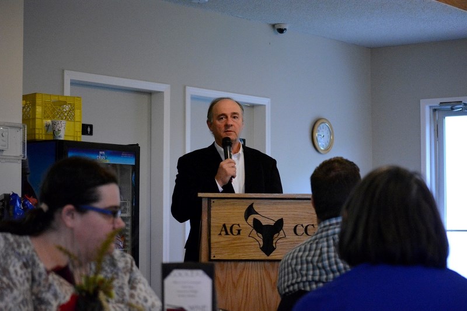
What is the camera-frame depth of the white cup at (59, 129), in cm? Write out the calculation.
Edge pixels: (58, 120), (58, 139)
Real size across the view ≈ 11.8 cm
Size in the image = 139 - 120 = 19 px
Focal length ≈ 1110 px
Distance = focal length * real size / size in the image = 1110 * 11.8 / 19 = 689.4 cm
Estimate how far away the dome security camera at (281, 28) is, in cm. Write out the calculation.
Edge pixels: (273, 28), (287, 28)
Real size across the view ≈ 13.5 cm
Size in the image = 287 - 273 = 14 px
Distance = focal length * real size / size in the image = 1110 * 13.5 / 14 = 1070.4 cm
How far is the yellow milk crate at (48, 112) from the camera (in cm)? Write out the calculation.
Edge pixels: (21, 116), (82, 116)
Real size across the view ≈ 37.4 cm
Size in the image = 82 - 21 = 61 px
Distance = focal length * real size / size in the image = 1110 * 37.4 / 61 = 680.6 cm
